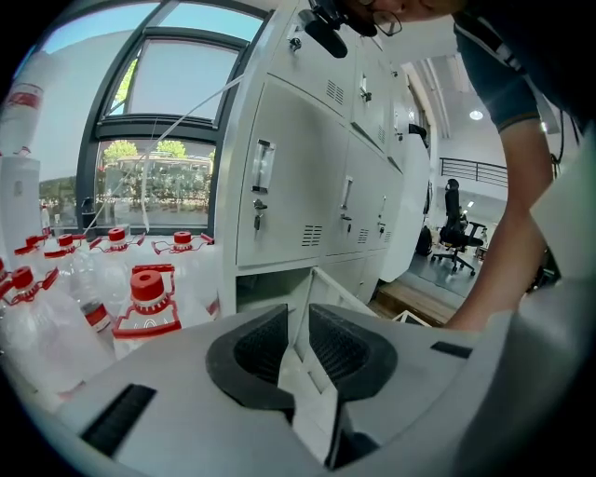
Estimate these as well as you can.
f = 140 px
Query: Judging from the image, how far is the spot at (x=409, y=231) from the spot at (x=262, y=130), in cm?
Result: 104.6 cm or so.
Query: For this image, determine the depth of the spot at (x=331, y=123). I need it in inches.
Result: I'd say 13.3 in.
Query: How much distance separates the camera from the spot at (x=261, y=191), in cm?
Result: Estimated at 29.4 cm.
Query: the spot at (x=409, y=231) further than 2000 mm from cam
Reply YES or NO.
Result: NO
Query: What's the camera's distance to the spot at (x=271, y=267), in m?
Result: The camera is 0.373 m from the spot at (x=271, y=267).
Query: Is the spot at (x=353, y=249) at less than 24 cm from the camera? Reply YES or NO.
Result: NO
